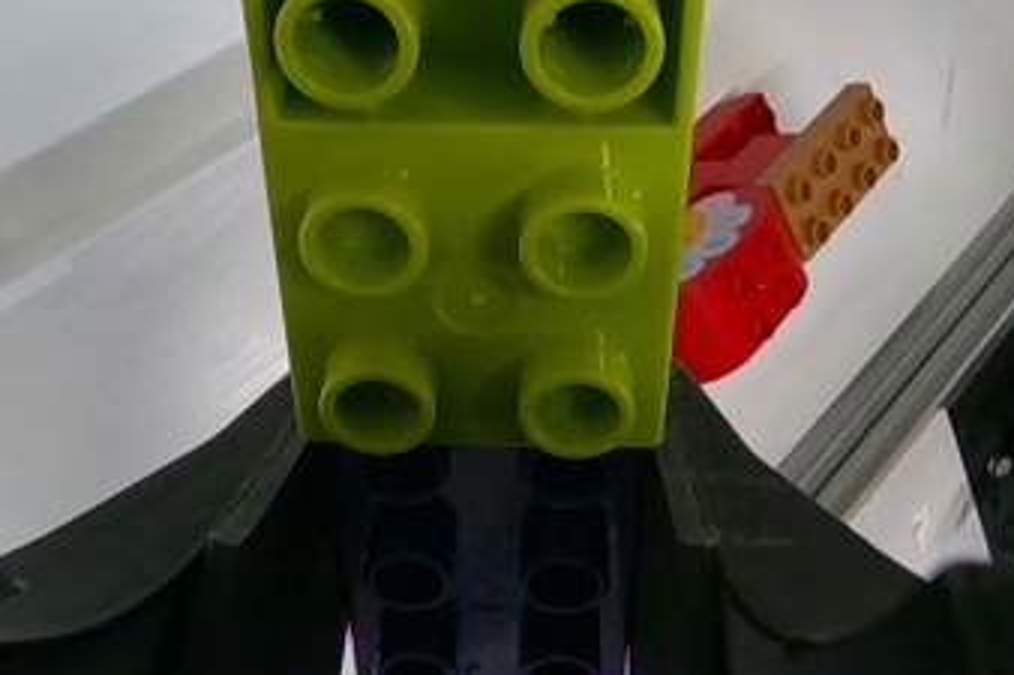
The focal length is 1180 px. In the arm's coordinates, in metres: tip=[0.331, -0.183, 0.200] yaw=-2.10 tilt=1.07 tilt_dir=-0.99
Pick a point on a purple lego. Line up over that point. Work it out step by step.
Purple lego: pixel (484, 553)
Going straight down, the gripper lands at: (34, 323)
Offset right in the image: about -0.018 m, after correcting for the viewing angle (in raw pixels, the point is right of the landing spot)
Offset up in the image: about -0.015 m
Image right, in the arm's axes = (cos(yaw), sin(yaw)) = (cos(-2.10), sin(-2.10)) = (-0.505, -0.863)
Image up, in the arm's axes = (-sin(yaw), cos(yaw)) = (0.863, -0.505)
Move = offset right * image right + offset up * image up = -0.018 * (-0.505, -0.863) + (-0.015) * (0.863, -0.505) = (-0.004, 0.023) m
New position = tip + move = (0.331, -0.183) + (-0.004, 0.023) = (0.327, -0.160) m
Length of the move = sqrt((-0.004)^2 + 0.023^2) = 0.023 m
Already lined up (within 0.02 m)? 0.023 >= 0.02, so no
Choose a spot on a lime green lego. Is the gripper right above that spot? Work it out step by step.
Lime green lego: pixel (478, 64)
Going straight down, the gripper lands at: (34, 323)
Offset right in the image: about -0.037 m, after correcting for the viewing angle (in raw pixels, the point is right of the landing spot)
Offset up in the image: about 0.028 m
Image right, in the arm's axes = (cos(yaw), sin(yaw)) = (cos(-2.10), sin(-2.10)) = (-0.505, -0.863)
Image up, in the arm's axes = (-sin(yaw), cos(yaw)) = (0.863, -0.505)
Move = offset right * image right + offset up * image up = -0.037 * (-0.505, -0.863) + 0.028 * (0.863, -0.505) = (0.043, 0.018) m
New position = tip + move = (0.331, -0.183) + (0.043, 0.018) = (0.374, -0.165) m
Length of the move = sqrt(0.043^2 + 0.018^2) = 0.047 m
Lined up (within 0.02 m)? 0.047 >= 0.02, so no
